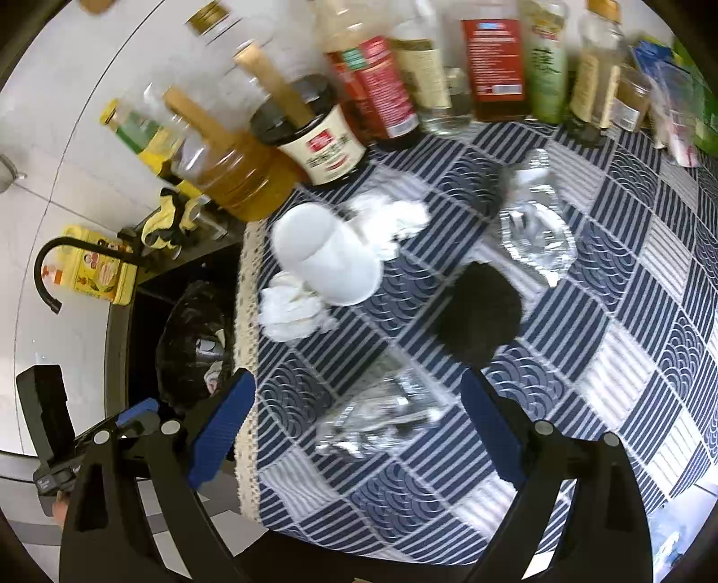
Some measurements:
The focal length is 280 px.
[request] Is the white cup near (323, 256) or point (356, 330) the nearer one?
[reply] white cup near (323, 256)
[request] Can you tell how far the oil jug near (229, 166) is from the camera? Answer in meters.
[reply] 0.26
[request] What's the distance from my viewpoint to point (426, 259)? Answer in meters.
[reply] 0.25
